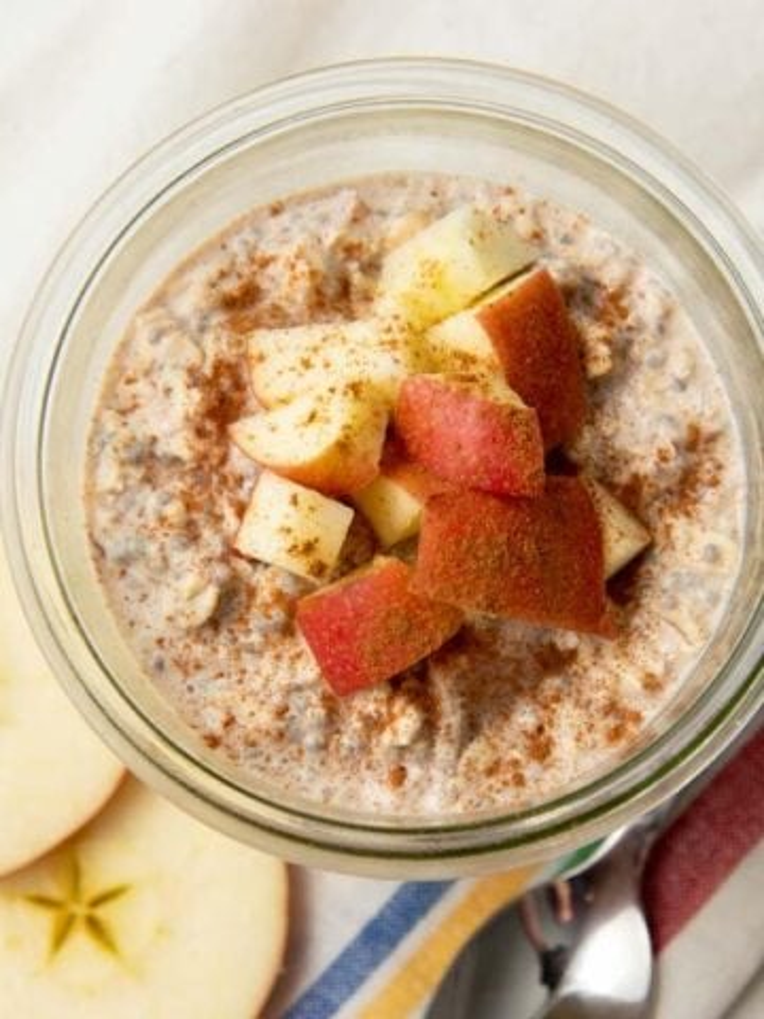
Prompt: Estimate the distance from the camera to the overnight oats at (417,493). Reply in plain English.
Response: The depth at the overnight oats at (417,493) is 334 mm.

Prompt: How wide is the overnight oats at (417,493), so I know how far to open the claw? Reply in plain English.
Response: From the image, the width of the overnight oats at (417,493) is estimated at 92 mm.

Prompt: Would the apple slice at (516,557) go between two walls 40 mm apart? (Y/N)
Response: Y

Prompt: wondering how long the white apple flesh at (319,440) is
Reply in plain English.
Response: The longest visible dimension of the white apple flesh at (319,440) is 20 mm.

Prompt: What's the depth of the white apple flesh at (319,440) in this frame? Reply in plain English.
Response: The depth of the white apple flesh at (319,440) is 330 mm.

